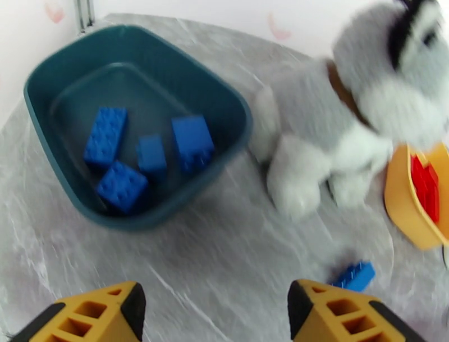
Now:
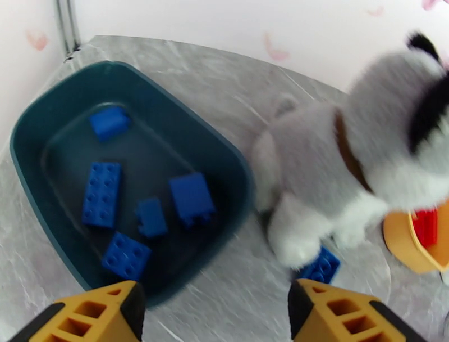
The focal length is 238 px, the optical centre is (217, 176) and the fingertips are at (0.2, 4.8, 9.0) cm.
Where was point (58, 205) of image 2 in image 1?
[62, 147]
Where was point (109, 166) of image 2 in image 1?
[115, 109]
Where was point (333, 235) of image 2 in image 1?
[332, 190]
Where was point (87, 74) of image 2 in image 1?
[102, 36]
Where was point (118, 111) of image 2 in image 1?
[127, 68]
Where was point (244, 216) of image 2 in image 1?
[239, 148]
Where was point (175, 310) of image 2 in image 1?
[167, 253]
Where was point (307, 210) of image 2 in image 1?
[304, 144]
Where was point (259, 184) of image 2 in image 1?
[258, 132]
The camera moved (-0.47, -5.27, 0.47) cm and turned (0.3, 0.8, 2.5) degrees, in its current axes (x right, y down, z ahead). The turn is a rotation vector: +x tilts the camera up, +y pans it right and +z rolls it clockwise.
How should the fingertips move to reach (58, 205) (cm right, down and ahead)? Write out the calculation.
In image 1: (62, 147)
Lens distortion: too large to triangulate
Depth by eye ≈ 20.0 cm
Right of the camera ≈ -16.5 cm
Down from the camera ≈ 2.9 cm
Offset = (right, down, depth) − fingertips = (-16.5, 2.9, 20.0) − (0.2, 4.8, 9.0) = (-16.7, -1.9, 11.0) cm
Is that point where the fingertips would close? no
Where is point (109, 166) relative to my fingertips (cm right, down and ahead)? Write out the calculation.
In image 1: (115, 109)
Lens distortion: too large to triangulate
Depth by eye ≈ 21.6 cm
Right of the camera ≈ -10.7 cm
Down from the camera ≈ -1.0 cm
Offset = (right, down, depth) − fingertips = (-10.7, -1.0, 21.6) − (0.2, 4.8, 9.0) = (-10.9, -5.8, 12.6) cm
Is that point where the fingertips would close? no
